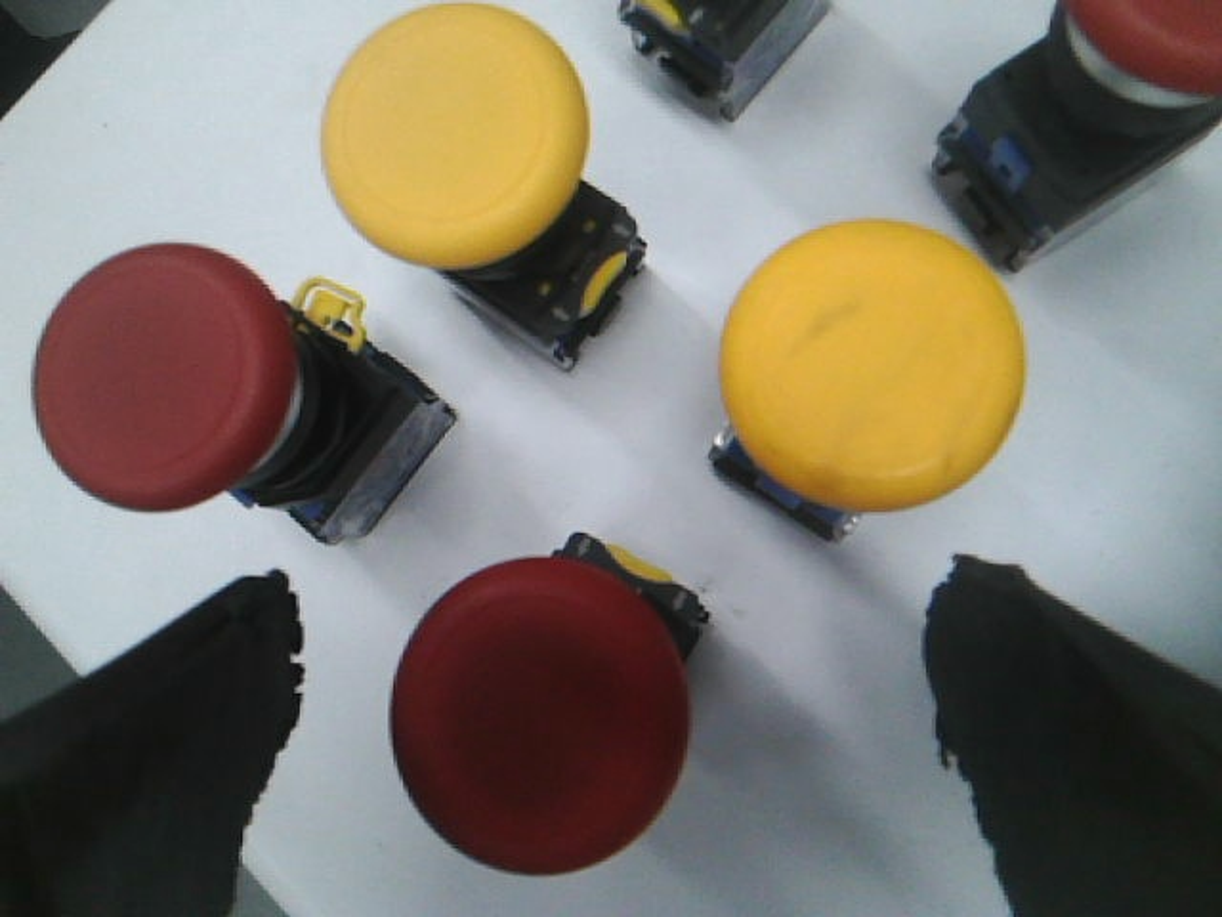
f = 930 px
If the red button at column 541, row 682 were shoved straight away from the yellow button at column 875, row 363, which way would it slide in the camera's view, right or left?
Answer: left
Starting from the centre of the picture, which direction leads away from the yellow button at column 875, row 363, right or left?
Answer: left
